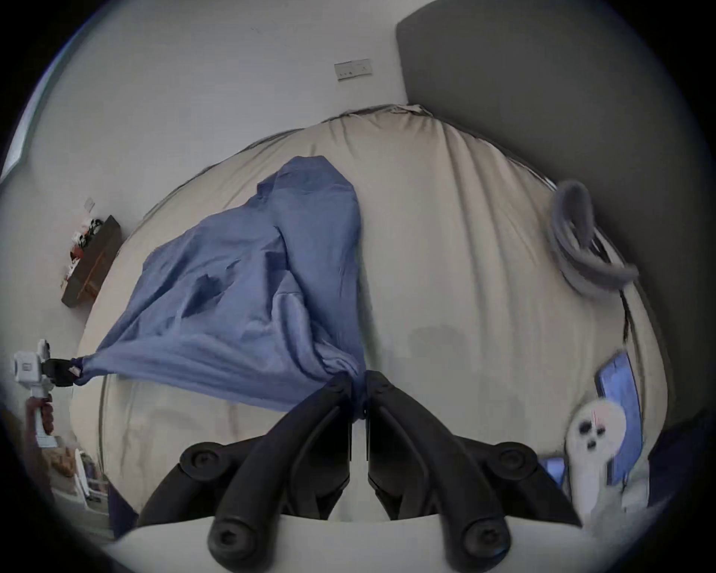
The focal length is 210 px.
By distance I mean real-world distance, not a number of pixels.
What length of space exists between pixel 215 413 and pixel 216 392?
31 mm

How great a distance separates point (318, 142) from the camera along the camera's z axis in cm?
62.6

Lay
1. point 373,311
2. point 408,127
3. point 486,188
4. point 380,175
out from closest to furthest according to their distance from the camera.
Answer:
point 373,311 < point 486,188 < point 380,175 < point 408,127

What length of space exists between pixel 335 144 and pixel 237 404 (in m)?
0.69

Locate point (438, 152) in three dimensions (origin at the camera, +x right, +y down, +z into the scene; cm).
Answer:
(19.2, -31.9, 41.6)

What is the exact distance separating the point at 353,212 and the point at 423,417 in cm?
27.9

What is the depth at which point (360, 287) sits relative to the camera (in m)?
0.24

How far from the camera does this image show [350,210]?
11.65 inches

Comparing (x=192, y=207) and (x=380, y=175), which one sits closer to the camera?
(x=380, y=175)

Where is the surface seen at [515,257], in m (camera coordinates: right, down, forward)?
(0.201, -0.038, 0.221)

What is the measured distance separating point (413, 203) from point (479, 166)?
0.707 ft

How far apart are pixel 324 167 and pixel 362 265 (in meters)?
0.28

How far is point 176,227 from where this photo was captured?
1.720 feet

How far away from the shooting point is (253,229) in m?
0.31

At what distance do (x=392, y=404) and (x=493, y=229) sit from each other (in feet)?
0.92

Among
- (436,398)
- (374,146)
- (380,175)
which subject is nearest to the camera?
(436,398)

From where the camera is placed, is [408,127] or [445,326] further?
[408,127]

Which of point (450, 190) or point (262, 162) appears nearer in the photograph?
point (450, 190)

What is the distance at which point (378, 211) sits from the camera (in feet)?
1.04

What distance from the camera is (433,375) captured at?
0.17m

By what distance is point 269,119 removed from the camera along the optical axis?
83.3 centimetres

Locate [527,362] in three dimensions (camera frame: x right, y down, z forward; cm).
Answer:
(16.5, 7.4, 15.5)

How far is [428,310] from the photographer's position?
210mm
